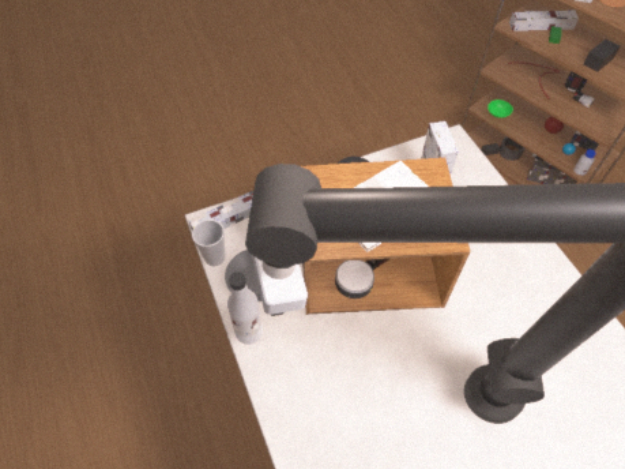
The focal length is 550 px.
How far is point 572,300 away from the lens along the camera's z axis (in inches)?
29.49

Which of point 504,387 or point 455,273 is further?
point 455,273

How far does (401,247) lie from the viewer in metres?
1.024

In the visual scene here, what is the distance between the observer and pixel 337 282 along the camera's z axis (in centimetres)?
119.7

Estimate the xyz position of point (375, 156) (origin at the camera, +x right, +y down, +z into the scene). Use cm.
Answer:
(16.1, -20.4, 145.2)

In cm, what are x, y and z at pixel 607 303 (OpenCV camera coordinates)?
(36.1, 8.5, 70.2)

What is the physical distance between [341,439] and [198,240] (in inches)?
20.54

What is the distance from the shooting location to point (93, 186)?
2.253 meters

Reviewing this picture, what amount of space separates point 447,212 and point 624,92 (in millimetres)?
1438

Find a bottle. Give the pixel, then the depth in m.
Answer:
[244, 311], 1.031 m

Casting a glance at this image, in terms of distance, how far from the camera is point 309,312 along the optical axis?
1.188m

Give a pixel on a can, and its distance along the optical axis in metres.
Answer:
(354, 278), 1.195 metres

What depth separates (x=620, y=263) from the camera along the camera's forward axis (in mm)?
657

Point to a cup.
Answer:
(209, 236)

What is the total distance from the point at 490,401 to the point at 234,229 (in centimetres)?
67.2

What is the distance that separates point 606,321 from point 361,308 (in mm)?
534

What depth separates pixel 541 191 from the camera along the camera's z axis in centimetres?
59.1

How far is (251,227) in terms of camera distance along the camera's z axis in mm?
614
